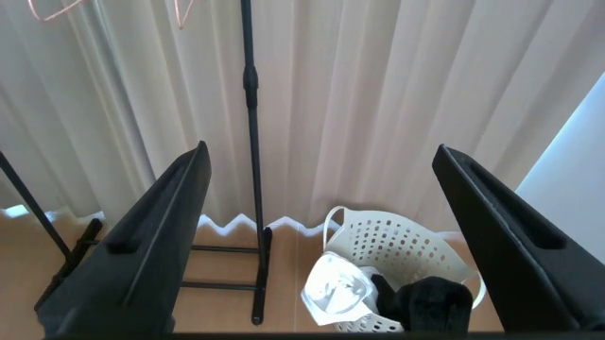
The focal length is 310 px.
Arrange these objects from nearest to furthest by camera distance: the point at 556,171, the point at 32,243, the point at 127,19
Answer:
the point at 127,19 < the point at 556,171 < the point at 32,243

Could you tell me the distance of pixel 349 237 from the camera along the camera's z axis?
43.99 inches

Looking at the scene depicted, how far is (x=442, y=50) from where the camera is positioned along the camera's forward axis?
0.85 m

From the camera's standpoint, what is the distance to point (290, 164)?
47.90 inches

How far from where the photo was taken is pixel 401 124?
3.365 ft

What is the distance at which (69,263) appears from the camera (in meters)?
1.20

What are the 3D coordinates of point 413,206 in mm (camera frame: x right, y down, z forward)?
(482, 151, 1330)

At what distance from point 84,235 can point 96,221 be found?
0.08m

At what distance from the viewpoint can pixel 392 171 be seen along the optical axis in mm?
1178

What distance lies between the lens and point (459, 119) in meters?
1.01

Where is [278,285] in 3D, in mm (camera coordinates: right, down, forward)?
(-96, 456, 1220)

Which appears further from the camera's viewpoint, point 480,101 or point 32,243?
point 32,243

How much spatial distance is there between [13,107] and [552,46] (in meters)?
1.68

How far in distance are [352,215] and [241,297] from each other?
1.757ft

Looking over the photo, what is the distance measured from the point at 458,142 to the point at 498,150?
6.48 inches

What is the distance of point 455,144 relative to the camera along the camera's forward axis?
3.566ft

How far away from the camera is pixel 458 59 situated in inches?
34.13

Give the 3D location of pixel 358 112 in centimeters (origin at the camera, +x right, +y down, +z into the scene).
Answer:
(18.7, -19.5, 101.7)

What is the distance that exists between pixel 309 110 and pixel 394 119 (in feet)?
0.92

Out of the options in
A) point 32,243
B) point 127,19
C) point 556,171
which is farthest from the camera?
point 32,243

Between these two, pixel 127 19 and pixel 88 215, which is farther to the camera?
pixel 88 215

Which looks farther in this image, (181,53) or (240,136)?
(240,136)

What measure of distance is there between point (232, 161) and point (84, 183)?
0.63 metres
